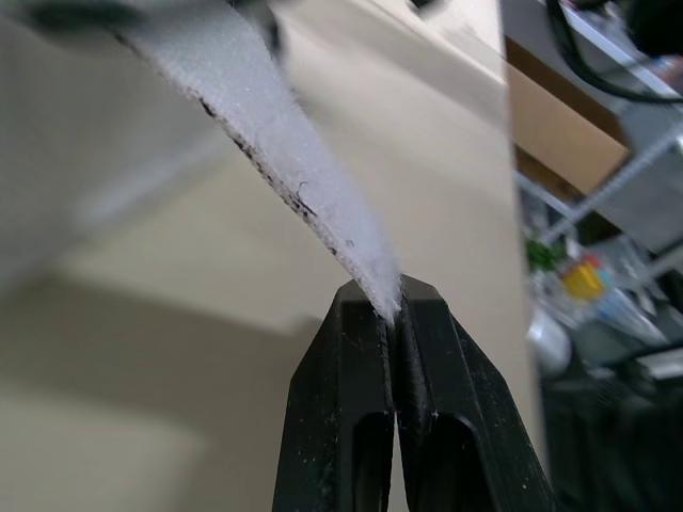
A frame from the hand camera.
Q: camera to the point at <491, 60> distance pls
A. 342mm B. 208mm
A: A. 342mm
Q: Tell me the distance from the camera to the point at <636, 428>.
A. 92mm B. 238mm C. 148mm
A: B. 238mm
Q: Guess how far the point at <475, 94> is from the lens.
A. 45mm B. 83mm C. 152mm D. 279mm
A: D. 279mm
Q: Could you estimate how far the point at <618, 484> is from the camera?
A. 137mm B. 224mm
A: B. 224mm
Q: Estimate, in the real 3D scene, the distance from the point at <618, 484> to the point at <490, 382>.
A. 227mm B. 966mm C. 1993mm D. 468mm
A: A. 227mm
